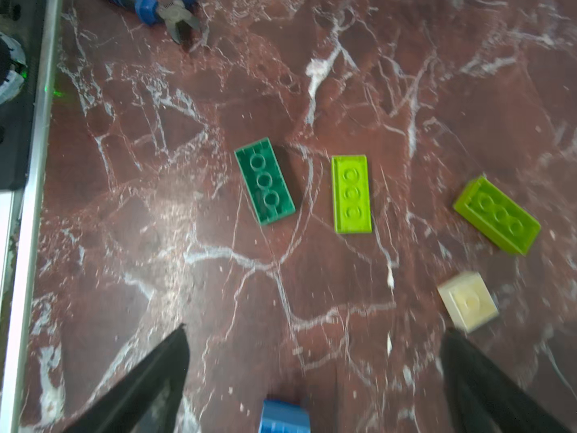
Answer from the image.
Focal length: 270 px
**How much reach is still needed along the approach axis to get level with the cream brick?**
103 mm.

**Is the gripper currently to the right of the cream brick, so that it must move left? Answer yes or no.**
No.

